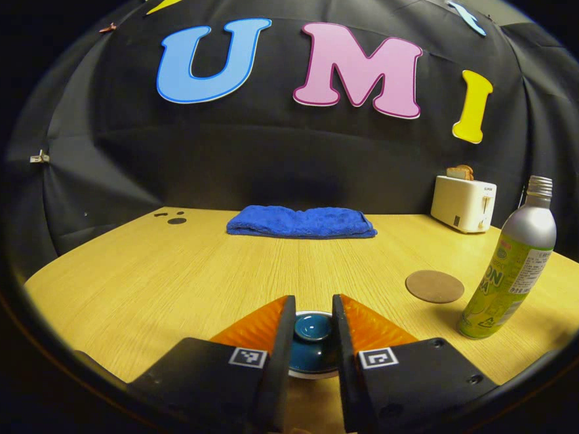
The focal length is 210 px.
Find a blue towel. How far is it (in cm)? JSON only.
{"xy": [319, 223], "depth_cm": 52.2}
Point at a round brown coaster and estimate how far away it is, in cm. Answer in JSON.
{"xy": [436, 287], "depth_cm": 24.5}
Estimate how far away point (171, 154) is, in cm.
51.0
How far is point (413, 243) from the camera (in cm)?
44.7
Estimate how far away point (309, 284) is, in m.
0.273
